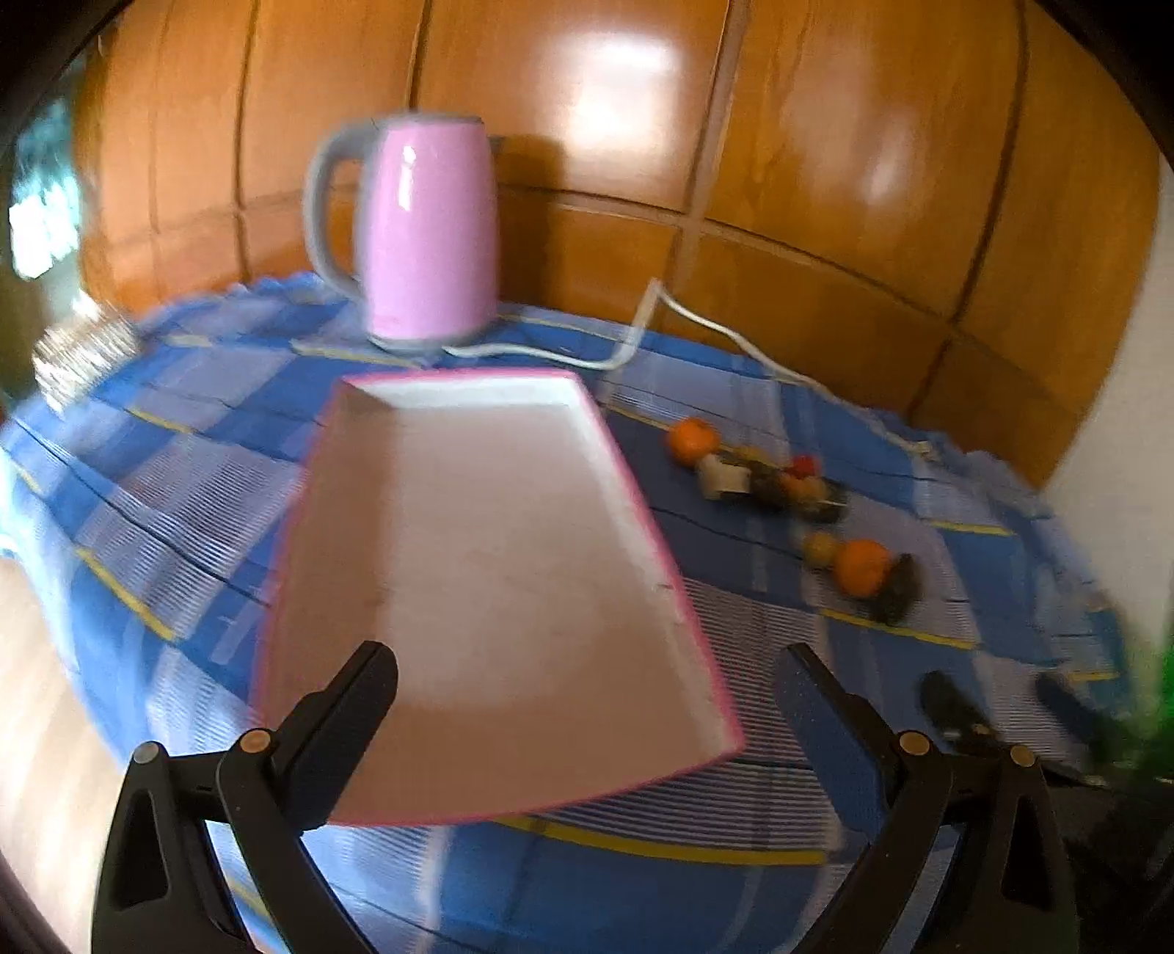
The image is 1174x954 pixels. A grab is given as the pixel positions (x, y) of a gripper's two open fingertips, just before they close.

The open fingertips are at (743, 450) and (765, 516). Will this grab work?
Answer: Yes

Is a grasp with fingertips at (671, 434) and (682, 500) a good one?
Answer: No

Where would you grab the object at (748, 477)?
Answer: [[727, 447], [751, 514]]

